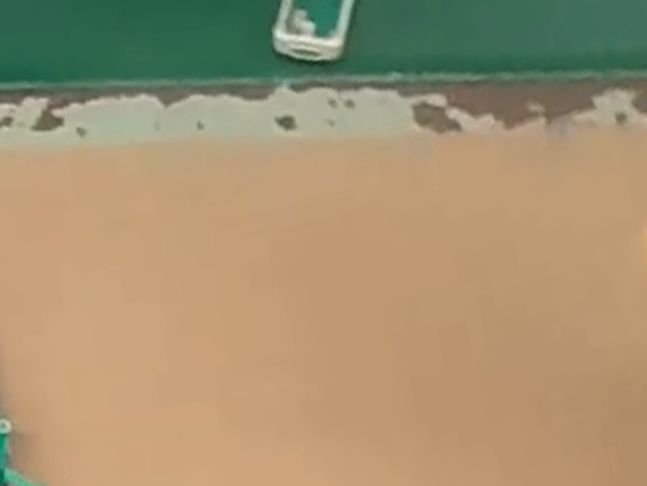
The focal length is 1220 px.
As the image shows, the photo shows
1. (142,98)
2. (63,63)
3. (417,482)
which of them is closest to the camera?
(417,482)

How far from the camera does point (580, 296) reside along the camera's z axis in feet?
1.215

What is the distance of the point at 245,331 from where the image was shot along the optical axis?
1.238 ft

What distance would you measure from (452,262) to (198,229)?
82 millimetres

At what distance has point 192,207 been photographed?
0.394 meters

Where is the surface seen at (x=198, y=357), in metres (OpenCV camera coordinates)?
(-0.039, 0.035, 0.374)

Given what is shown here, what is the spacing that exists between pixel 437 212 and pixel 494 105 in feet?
0.212

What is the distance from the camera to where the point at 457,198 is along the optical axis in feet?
1.291

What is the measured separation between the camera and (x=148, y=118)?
0.425 meters

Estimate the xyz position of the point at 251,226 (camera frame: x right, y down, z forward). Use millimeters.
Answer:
(-23, -5, 390)

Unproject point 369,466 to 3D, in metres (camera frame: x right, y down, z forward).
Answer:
(0.014, 0.068, 0.367)

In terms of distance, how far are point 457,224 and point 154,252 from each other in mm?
97

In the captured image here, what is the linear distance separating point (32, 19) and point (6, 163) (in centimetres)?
33.9

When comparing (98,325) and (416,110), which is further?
(416,110)

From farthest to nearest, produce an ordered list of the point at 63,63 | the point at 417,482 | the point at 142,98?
the point at 63,63 > the point at 142,98 > the point at 417,482

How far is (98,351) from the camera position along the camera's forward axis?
37.2 centimetres

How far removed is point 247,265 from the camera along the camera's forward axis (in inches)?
15.15

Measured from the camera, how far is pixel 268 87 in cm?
43.8

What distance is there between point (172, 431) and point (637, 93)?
20.9 centimetres

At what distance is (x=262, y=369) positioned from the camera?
0.374 meters

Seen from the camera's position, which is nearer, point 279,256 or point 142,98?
point 279,256

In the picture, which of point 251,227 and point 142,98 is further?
point 142,98
